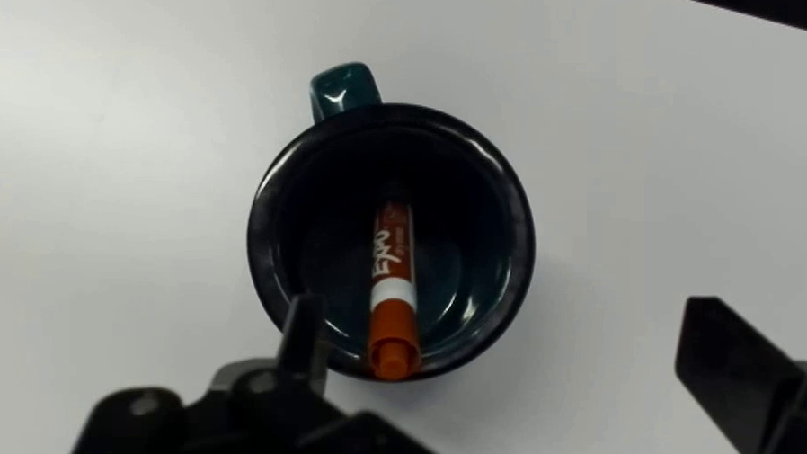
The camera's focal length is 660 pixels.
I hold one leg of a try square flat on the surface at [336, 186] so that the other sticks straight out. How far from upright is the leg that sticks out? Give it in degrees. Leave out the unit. 83
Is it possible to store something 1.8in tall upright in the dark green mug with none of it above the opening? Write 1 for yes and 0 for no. 1
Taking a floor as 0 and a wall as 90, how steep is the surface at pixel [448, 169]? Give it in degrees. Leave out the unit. 84
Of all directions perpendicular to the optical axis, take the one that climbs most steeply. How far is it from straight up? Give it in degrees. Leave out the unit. 78
